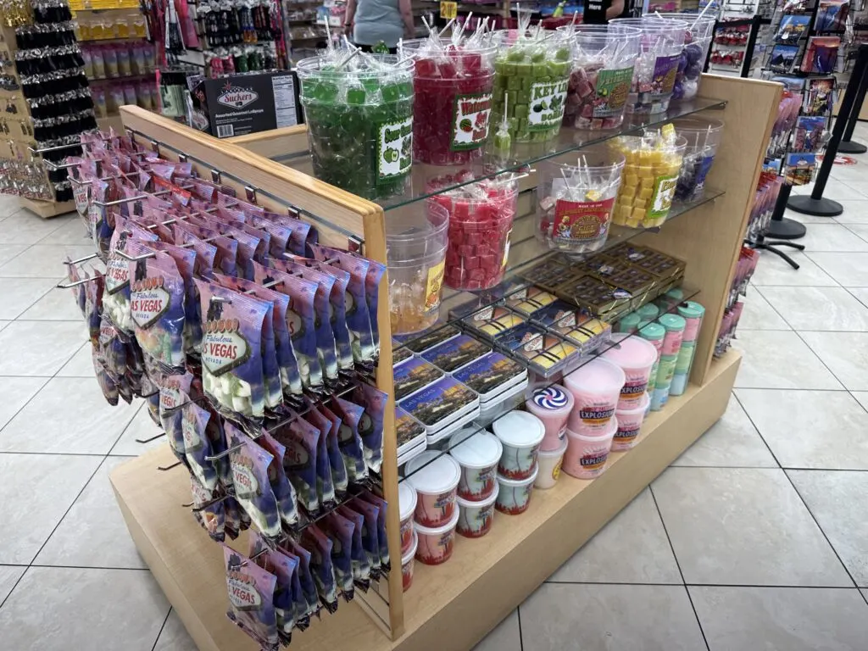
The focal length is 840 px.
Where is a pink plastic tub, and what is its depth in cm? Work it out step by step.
Pixel: (593, 396)
Edge pixels: (584, 435), (603, 358)
Apparent size = √((603 - 584)² + (435 - 358)²) = 79 px
Real size ≈ 16.7 cm
Distance = focal length · real size / apparent size = 840 · 16.7 / 79 = 177.6 cm
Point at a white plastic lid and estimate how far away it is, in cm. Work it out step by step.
Pixel: (433, 472)
Edge pixels: (405, 471), (460, 474)
Apparent size = √((460 - 405)² + (474 - 471)²) = 55 px
Real size ≈ 10.3 cm
Distance = focal length · real size / apparent size = 840 · 10.3 / 55 = 157.3 cm
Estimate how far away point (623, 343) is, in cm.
193.0
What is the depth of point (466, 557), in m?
1.650
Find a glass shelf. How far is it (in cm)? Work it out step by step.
Pixel: (514, 156)
Edge pixels: (275, 159), (723, 104)
Apparent size = √((723 - 275)² + (159 - 104)²) = 451 px
Real size ≈ 76.3 cm
Distance = focal length · real size / apparent size = 840 · 76.3 / 451 = 142.1 cm
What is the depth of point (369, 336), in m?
1.127
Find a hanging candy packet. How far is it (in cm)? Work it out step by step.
Pixel: (231, 351)
Edge pixels: (223, 288), (254, 432)
Apparent size = √((254 - 223)² + (432 - 288)²) = 147 px
Real size ≈ 18.1 cm
Distance = focal length · real size / apparent size = 840 · 18.1 / 147 = 103.4 cm
